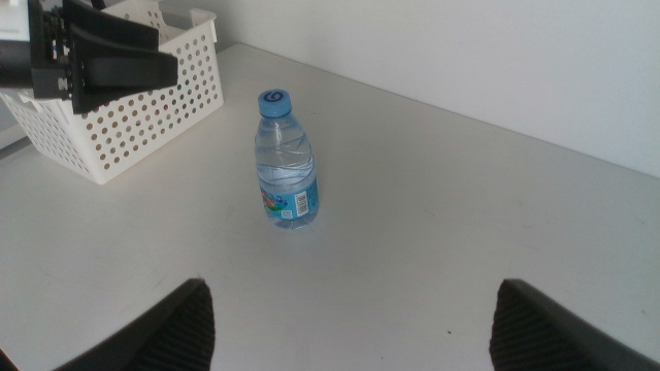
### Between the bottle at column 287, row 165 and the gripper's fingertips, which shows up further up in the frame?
the bottle at column 287, row 165

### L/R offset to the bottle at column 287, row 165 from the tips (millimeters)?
left 51mm

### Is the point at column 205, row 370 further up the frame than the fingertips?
no

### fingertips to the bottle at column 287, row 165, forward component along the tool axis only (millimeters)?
~353mm

